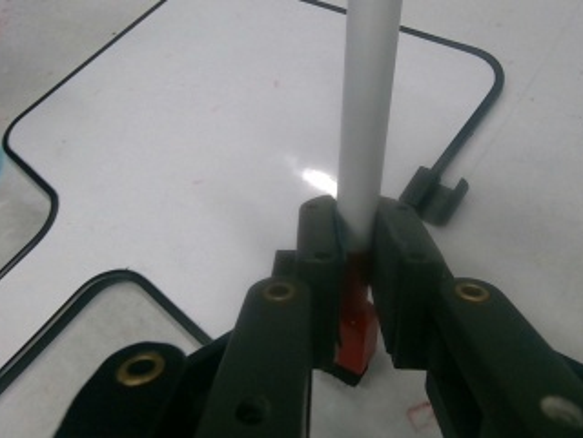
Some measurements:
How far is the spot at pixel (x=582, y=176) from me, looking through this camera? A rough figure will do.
The photo places the spot at pixel (x=582, y=176) at a depth of 0.13 m.
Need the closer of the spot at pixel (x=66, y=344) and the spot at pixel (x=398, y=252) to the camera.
Of the spot at pixel (x=66, y=344) and the spot at pixel (x=398, y=252), the one in front from the camera's view is the spot at pixel (x=398, y=252).
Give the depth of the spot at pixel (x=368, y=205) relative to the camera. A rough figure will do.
The spot at pixel (x=368, y=205) sits 0.09 m from the camera.
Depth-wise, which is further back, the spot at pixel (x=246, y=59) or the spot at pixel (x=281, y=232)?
Of the spot at pixel (x=246, y=59) and the spot at pixel (x=281, y=232), the one sitting further away is the spot at pixel (x=246, y=59).
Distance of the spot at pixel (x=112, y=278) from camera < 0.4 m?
yes
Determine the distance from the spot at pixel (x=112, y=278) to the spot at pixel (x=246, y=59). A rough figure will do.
As the crow flies, the spot at pixel (x=112, y=278) to the spot at pixel (x=246, y=59) is 0.12 m.
